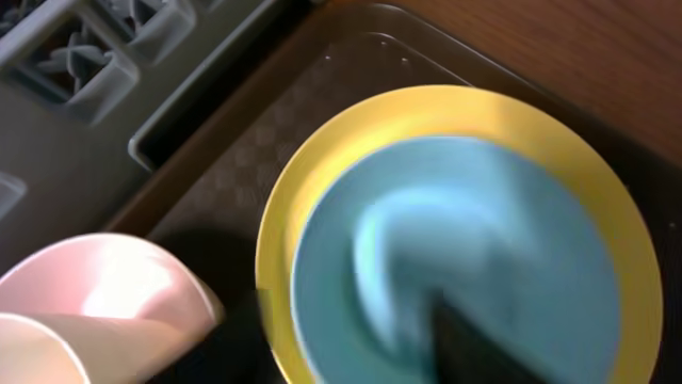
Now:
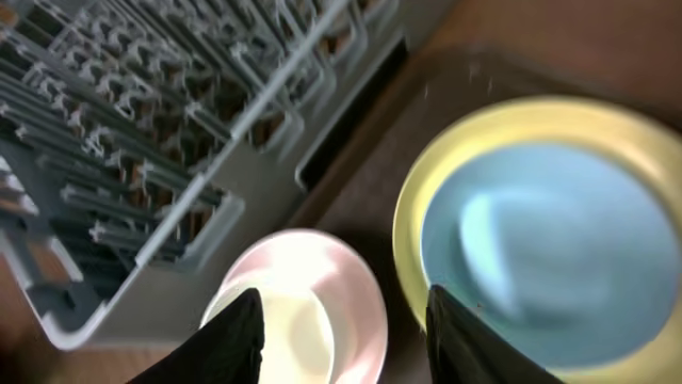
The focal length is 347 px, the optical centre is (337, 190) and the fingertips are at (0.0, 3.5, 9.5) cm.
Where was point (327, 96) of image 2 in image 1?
[182, 35]
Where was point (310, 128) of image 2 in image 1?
[154, 80]
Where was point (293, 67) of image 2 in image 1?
out of view
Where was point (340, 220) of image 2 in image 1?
[197, 216]
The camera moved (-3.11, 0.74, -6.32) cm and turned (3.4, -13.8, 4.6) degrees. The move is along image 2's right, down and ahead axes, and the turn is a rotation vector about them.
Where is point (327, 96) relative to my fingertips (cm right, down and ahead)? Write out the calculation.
In image 1: (182, 35)
Lens distortion: small
Without the rotation = (182, 35) rotated by (-3.4, 13.8, -4.6) degrees = (267, 78)
Parallax in x = 267 - 327 = -60 px
Pixels from centre = 267 - 337 = -70 px
Depth = (focal length · move right - pixels from centre · move ahead) / parallax = (347 · (-3.11) - (-70) · (-6.32)) / (-60) = (-1079.17 - 442.4) / (-60) = -1521.57 / (-60) = 25.4 cm
Right of the camera = (x - centre x) · depth / focal length = (327 - 337) · 25.4 / 347 = -0.7 cm
Down from the camera = (y - centre y) · depth / focal length = (96 - 190) · 25.4 / 347 = -6.9 cm
Offset = (right, down, depth) - fingertips = (-0.7, -6.9, 25.4) - (0.0, 3.5, 9.5) = (-0.7, -10.4, 15.9) cm
Would the fingertips close on that exact spot? no
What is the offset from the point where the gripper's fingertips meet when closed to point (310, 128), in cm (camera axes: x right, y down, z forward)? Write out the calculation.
In image 1: (154, 80)
Lens distortion: small
Without the rotation = (154, 80) rotated by (-3.4, 13.8, -4.6) degrees = (246, 121)
Parallax in x = 246 - 310 = -64 px
Pixels from centre = 246 - 337 = -91 px
Depth = (focal length · move right - pixels from centre · move ahead) / parallax = (347 · (-3.11) - (-91) · (-6.32)) / (-64) = (-1079.17 - 575.12) / (-64) = -1654.29 / (-64) = 25.8 cm
Right of the camera = (x - centre x) · depth / focal length = (310 - 337) · 25.8 / 347 = -2.0 cm
Down from the camera = (y - centre y) · depth / focal length = (128 - 190) · 25.8 / 347 = -4.6 cm
Offset = (right, down, depth) - fingertips = (-2.0, -4.6, 25.8) - (0.0, 3.5, 9.5) = (-2.0, -8.1, 16.3) cm
Would the fingertips close on that exact spot? no
